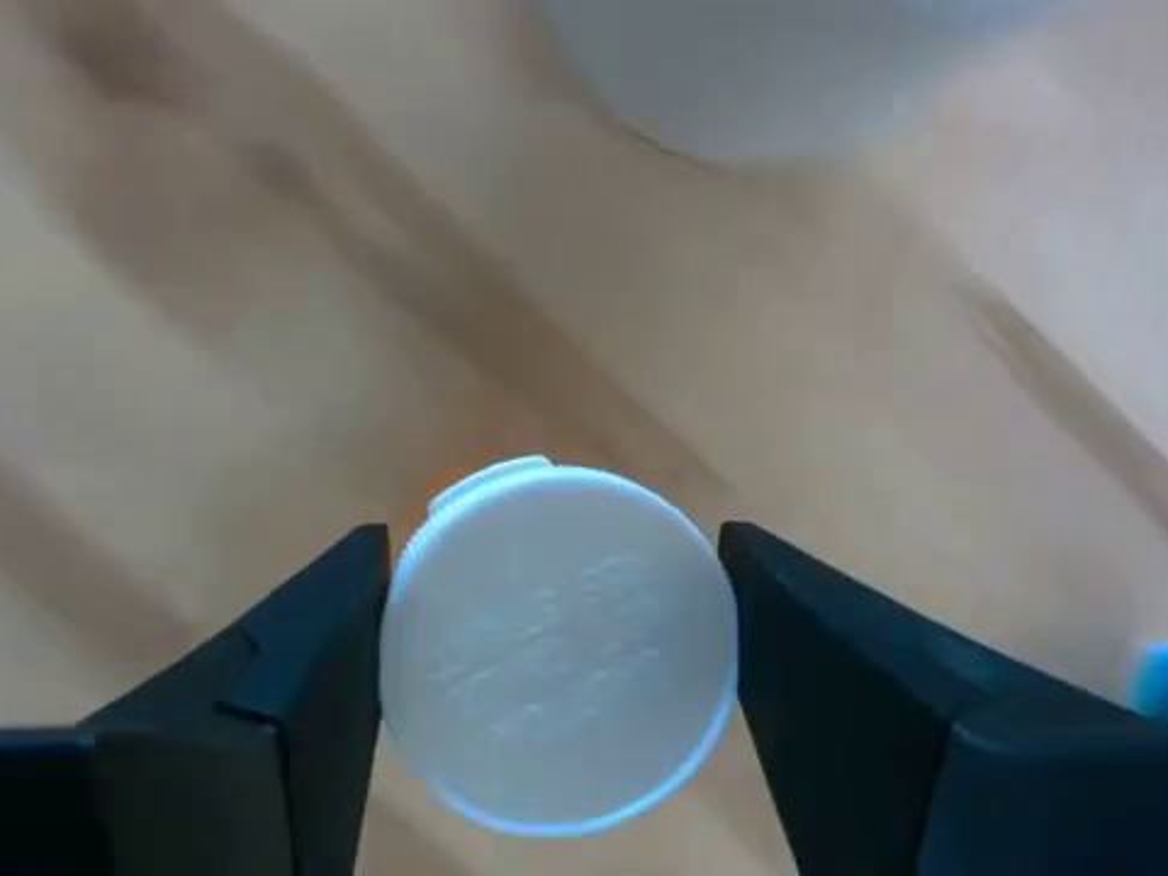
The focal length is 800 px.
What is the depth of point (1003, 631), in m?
0.168
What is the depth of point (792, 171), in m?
0.164
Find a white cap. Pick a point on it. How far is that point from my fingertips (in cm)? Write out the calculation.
Where the fingertips would meet: pixel (581, 575), depth ≈ 10.9 cm
White cap: pixel (560, 611), depth ≈ 9.0 cm
Ahead = object depth − fingertip depth = 9.0 − 10.9 = -1.9 cm
Right of the fingertips ≈ -0.4 cm
Down from the fingertips ≈ 0.1 cm
Straight-line distance = √(ahead² + right² + down²) = √((-1.9)² + (-0.4)² + 0.1²) = 1.9 cm
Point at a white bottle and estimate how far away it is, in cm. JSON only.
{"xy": [711, 86], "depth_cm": 14.9}
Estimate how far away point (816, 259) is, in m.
0.164
